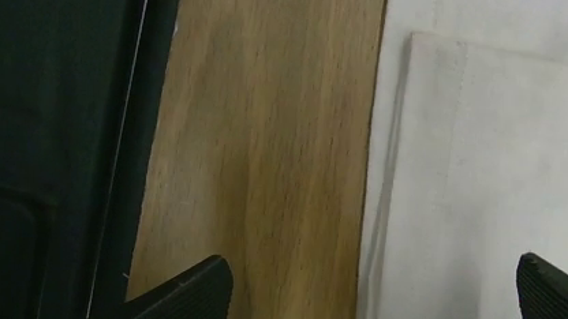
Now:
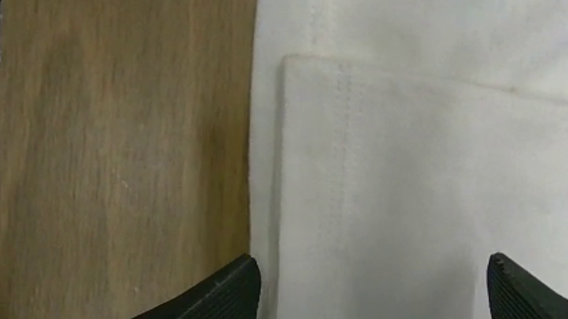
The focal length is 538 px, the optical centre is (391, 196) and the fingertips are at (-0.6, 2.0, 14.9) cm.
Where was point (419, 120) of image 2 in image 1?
[521, 94]
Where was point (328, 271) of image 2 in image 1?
[431, 223]
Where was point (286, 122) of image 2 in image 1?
[407, 88]
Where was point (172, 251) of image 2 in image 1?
[302, 202]
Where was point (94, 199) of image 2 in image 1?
[240, 152]
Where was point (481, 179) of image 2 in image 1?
out of view
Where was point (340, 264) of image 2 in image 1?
[442, 217]
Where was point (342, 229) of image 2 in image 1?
[446, 186]
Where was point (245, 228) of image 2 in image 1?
[363, 182]
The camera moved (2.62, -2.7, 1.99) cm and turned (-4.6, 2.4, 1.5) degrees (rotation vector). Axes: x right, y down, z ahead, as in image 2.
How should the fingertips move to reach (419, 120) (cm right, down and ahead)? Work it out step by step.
In image 1: (521, 94)
Lens distortion: small
With the camera's turn undone = (521, 94) rotated by (4.6, -2.4, -1.5) degrees = (496, 46)
Disparity in x = 496 - 419 = 77 px
Pixels from centre = 496 - 391 = 105 px
Depth = (focal length · move right - pixels from centre · move ahead) / disparity = (538 · 2.62 - 105 · 1.99) / 77 = (1409.56 - 208.95) / 77 = 1200.61 / 77 = 15.6 cm
Right of the camera = (x - centre x) · depth / focal length = (419 - 391) · 15.6 / 538 = 0.8 cm
Down from the camera = (y - centre y) · depth / focal length = (120 - 196) · 15.6 / 538 = -2.2 cm
Offset = (right, down, depth) - fingertips = (0.8, -2.2, 15.6) - (-0.6, 2.0, 14.9) = (1.4, -4.2, 0.7) cm
Between the fingers? no
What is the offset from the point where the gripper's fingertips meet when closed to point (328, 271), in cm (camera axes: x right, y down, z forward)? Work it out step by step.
In image 1: (431, 223)
Lens distortion: small
With the camera's turn undone = (431, 223) rotated by (4.6, -2.4, -1.5) degrees = (408, 179)
Disparity in y = 179 - 271 = -92 px
Pixels from centre = 179 - 196 = -17 px
Depth = (focal length · move down - pixels from centre · move ahead) / disparity = (538 · (-2.7) - (-17) · 1.99) / (-92) = (-1452.6 - (-33.83)) / (-92) = -1418.77 / (-92) = 15.4 cm
Right of the camera = (x - centre x) · depth / focal length = (328 - 391) · 15.4 / 538 = -1.8 cm
Down from the camera = (y - centre y) · depth / focal length = (271 - 196) · 15.4 / 538 = 2.1 cm
Offset = (right, down, depth) - fingertips = (-1.8, 2.1, 15.4) - (-0.6, 2.0, 14.9) = (-1.2, 0.1, 0.5) cm
Between the fingers? yes
